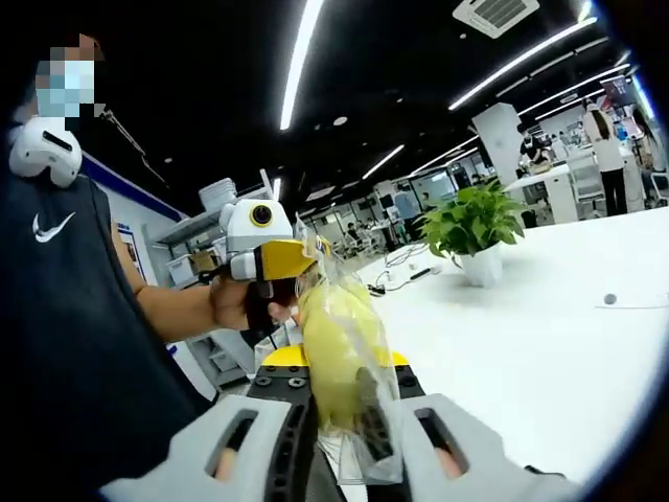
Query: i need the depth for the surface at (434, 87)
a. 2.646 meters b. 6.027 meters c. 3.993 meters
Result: a.
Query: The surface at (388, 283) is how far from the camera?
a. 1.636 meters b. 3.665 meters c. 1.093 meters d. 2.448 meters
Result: c.
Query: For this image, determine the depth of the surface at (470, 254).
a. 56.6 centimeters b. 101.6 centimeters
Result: a.
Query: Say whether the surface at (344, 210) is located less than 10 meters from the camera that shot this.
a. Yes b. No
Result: a.
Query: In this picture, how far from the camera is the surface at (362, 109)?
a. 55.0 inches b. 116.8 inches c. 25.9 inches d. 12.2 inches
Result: b.
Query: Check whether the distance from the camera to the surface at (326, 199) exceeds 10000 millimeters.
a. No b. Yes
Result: a.
